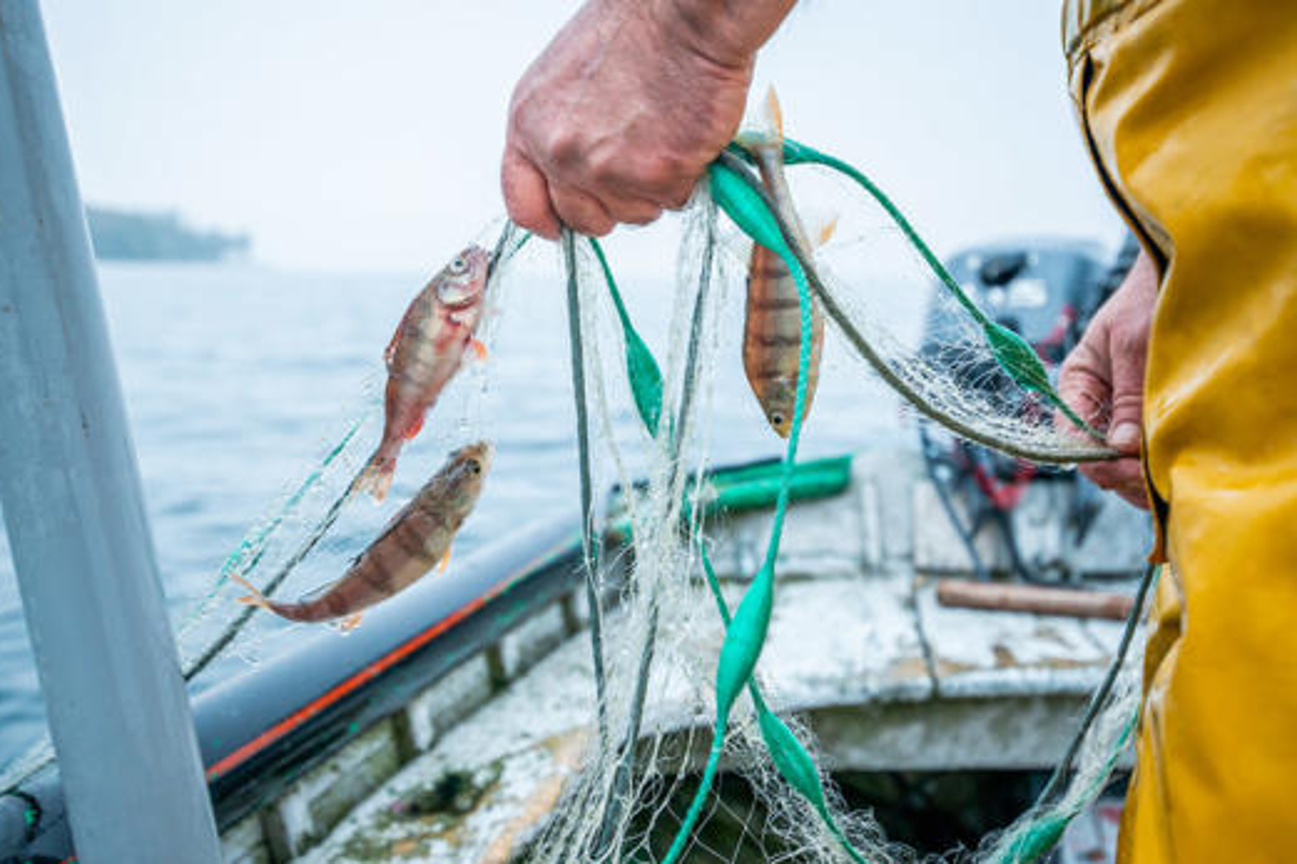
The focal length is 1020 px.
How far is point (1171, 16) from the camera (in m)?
0.326
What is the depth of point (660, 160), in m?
0.372
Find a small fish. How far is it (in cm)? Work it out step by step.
Position in the image: (777, 307)
Edges: (770, 93), (782, 436)
Span in pixels = sqrt((782 - 770)^2 + (436 - 93)^2) = 343 px
Real span ≈ 15.5 cm
Depth = focal length * real span / span in pixels = 1020 * 15.5 / 343 = 46.1 cm
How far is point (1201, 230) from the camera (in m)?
0.318
